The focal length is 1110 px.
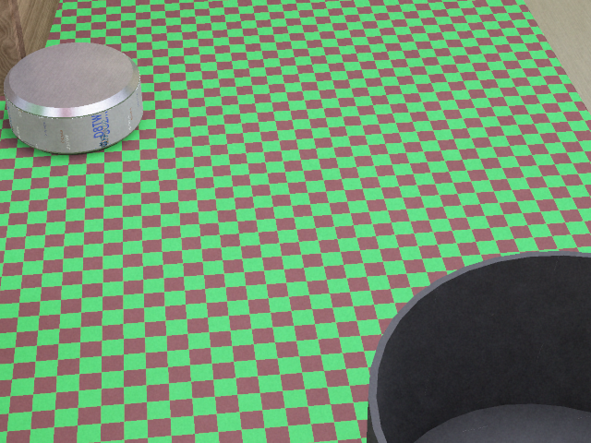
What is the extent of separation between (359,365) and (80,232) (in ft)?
0.60

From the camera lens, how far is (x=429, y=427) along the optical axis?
20.30 inches

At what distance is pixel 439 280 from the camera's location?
1.514ft

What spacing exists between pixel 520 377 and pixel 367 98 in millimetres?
274

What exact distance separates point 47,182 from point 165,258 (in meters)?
0.10

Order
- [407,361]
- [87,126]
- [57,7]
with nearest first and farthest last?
1. [407,361]
2. [87,126]
3. [57,7]

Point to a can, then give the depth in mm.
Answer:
(74,98), 672 mm

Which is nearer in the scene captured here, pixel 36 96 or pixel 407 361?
pixel 407 361

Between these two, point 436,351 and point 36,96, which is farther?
point 36,96

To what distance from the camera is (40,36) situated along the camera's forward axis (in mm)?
769

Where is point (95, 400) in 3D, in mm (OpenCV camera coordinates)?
(-96, 86, 533)

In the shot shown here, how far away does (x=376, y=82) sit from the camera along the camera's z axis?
75.3 cm

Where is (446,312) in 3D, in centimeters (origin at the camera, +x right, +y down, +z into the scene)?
(6.4, 3.8, 47.3)

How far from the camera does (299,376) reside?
0.55m

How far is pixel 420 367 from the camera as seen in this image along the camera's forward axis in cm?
48.1

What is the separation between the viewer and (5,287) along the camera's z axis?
1.947 feet

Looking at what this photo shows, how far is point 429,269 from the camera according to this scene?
1.995 ft

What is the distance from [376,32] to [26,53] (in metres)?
0.25
